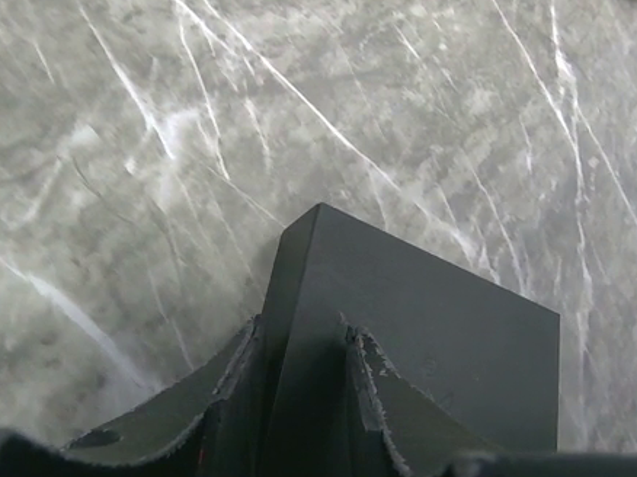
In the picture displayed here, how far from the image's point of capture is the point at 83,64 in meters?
0.169

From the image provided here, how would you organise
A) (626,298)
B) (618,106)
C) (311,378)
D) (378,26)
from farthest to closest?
(618,106) → (626,298) → (378,26) → (311,378)

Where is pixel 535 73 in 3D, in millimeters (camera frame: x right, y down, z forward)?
(108, -82, 285)

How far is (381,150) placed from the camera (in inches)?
8.50

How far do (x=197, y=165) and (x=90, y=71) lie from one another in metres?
0.040

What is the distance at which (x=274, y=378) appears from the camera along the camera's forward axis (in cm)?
13.9

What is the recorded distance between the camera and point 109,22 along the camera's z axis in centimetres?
17.8

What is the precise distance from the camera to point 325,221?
160 millimetres

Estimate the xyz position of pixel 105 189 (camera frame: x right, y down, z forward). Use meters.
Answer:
(-0.059, -0.013, 0.160)

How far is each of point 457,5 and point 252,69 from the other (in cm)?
12.4

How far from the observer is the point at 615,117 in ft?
1.016

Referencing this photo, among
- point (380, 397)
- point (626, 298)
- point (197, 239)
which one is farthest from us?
point (626, 298)

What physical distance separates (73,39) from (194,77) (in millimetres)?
36

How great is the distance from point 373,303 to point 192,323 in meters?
0.051

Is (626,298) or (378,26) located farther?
(626,298)

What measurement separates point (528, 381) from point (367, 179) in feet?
0.290

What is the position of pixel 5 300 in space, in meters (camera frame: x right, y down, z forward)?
(-0.076, 0.015, 0.138)

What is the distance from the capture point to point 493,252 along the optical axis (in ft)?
0.745

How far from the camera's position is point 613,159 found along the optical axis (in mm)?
294

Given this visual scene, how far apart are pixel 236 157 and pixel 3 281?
76mm

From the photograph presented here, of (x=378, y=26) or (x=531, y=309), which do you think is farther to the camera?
(x=378, y=26)

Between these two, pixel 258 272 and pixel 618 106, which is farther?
pixel 618 106

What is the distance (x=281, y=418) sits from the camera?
0.438 feet
